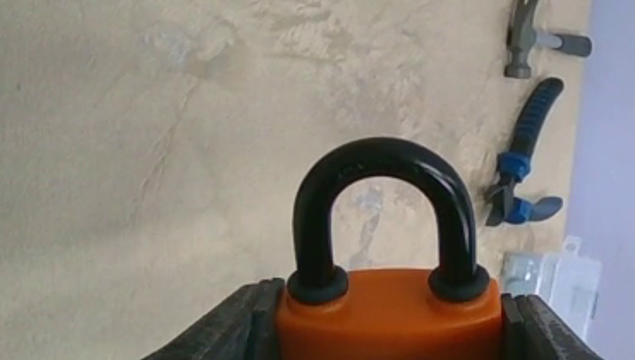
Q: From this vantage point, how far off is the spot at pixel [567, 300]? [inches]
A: Somewhere near 23.4 in.
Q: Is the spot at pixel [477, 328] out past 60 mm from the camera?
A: Yes
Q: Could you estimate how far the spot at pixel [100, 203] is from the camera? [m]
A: Close to 0.269 m.
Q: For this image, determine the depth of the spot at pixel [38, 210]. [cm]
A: About 25.0 cm.
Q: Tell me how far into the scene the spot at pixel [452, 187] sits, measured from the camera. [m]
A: Estimated at 0.125 m.
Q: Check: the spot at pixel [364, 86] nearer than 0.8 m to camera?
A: Yes
